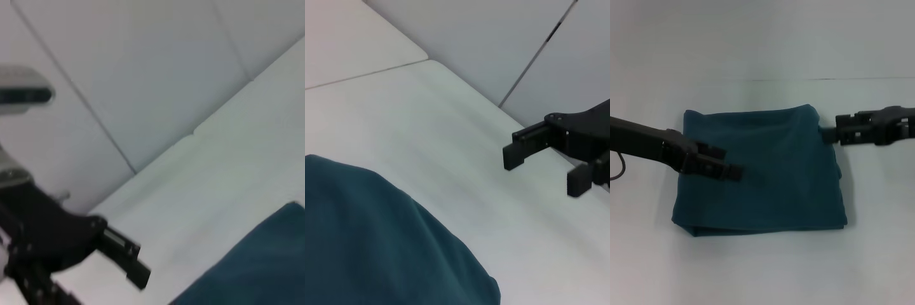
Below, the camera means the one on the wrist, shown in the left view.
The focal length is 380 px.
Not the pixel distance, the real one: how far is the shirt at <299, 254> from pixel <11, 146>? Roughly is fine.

about 584 mm

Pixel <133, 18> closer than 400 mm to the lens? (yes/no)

no

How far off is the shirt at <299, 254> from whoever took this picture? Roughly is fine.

about 420 mm

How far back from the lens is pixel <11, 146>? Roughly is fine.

about 783 mm

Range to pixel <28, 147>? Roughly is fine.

about 797 mm

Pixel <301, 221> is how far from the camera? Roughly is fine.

about 459 mm

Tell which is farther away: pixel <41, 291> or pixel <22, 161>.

pixel <22, 161>

